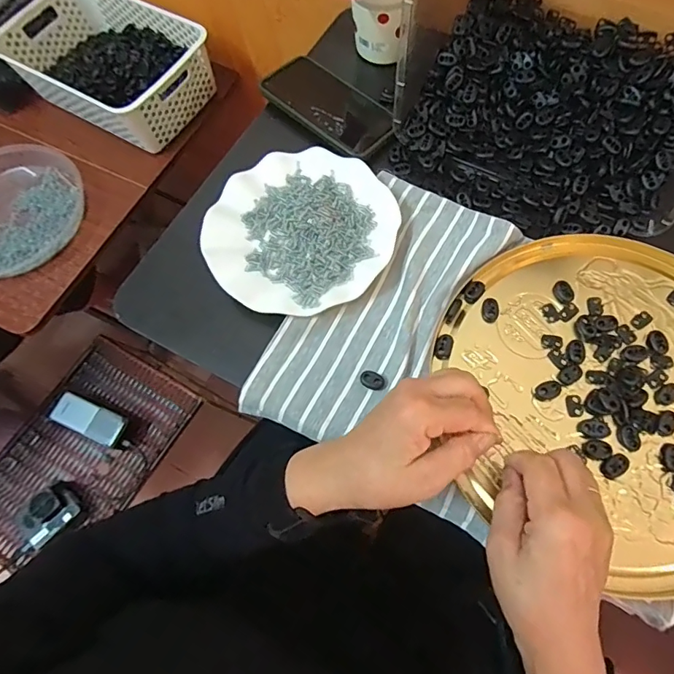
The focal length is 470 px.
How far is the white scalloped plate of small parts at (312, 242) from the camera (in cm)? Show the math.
Edge pixels: (200, 232), (398, 232)
Physical size ≈ 19.7 cm
Apparent size = 398 - 200 = 198 px
Depth = focal length × physical size / apparent size = 470 × 19.7 / 198 = 46.8 cm
